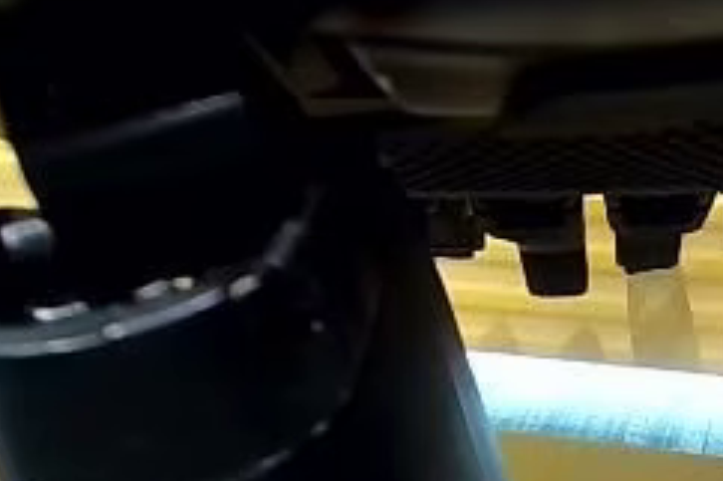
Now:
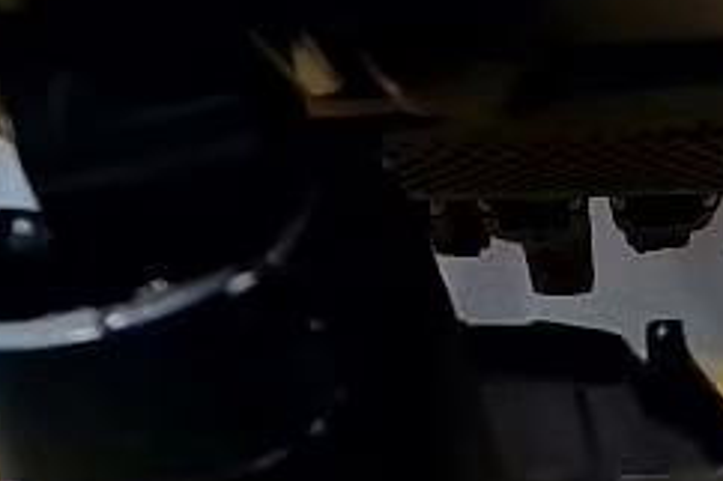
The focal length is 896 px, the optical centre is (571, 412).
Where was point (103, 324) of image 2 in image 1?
on the gripper
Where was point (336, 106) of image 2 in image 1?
on the gripper
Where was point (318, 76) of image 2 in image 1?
on the gripper
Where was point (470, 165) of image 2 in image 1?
on the gripper
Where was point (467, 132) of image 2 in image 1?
on the gripper
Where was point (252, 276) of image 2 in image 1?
on the gripper
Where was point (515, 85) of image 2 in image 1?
on the gripper
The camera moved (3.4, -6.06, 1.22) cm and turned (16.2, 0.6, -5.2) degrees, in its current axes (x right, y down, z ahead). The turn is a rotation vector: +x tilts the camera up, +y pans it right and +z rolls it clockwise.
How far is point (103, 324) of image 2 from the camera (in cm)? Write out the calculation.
In image 1: it moves with the camera, so can't triangulate
Depth by eye ≈ 5.6 cm
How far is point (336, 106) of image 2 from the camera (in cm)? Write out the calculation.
In image 1: it moves with the camera, so can't triangulate
Depth by eye ≈ 6.1 cm
